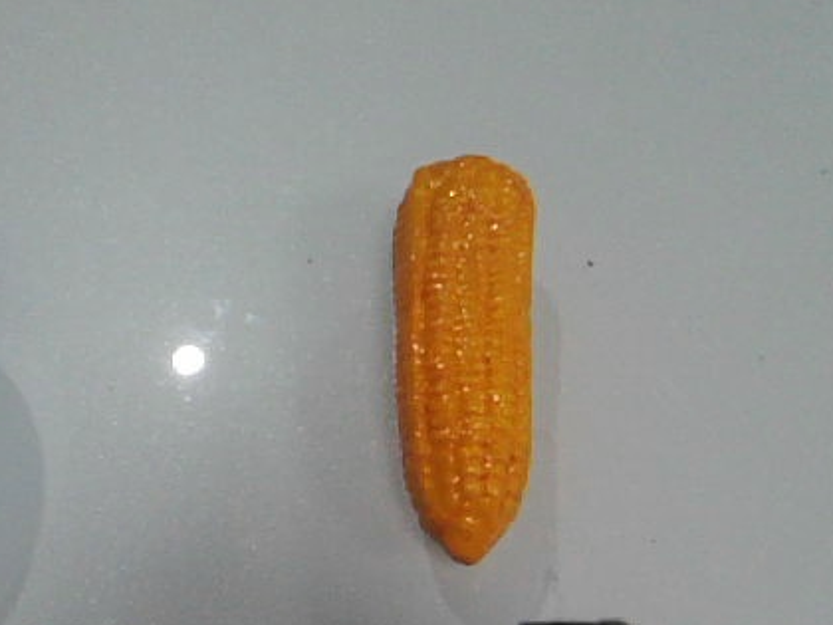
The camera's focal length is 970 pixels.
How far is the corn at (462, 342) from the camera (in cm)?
31.4
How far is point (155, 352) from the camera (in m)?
0.34
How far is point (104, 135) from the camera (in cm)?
38.8
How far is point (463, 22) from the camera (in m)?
0.40
